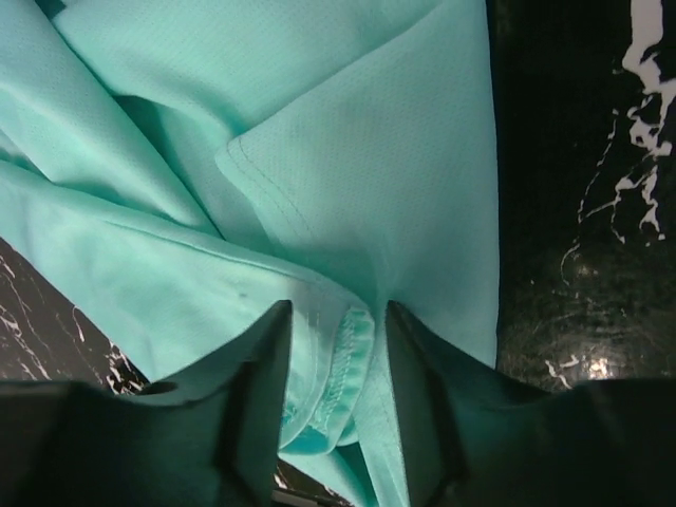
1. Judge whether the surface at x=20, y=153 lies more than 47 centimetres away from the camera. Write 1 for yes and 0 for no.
0
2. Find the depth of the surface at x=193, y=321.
Around 19 centimetres.
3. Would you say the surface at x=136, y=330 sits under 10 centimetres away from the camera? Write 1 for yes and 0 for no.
0
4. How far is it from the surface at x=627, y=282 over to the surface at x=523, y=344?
Estimated: 4 centimetres.
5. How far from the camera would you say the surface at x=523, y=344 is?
I'd say 14 centimetres.
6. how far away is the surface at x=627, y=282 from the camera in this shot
Looks like 12 centimetres.
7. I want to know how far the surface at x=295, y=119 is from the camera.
Approximately 12 centimetres.
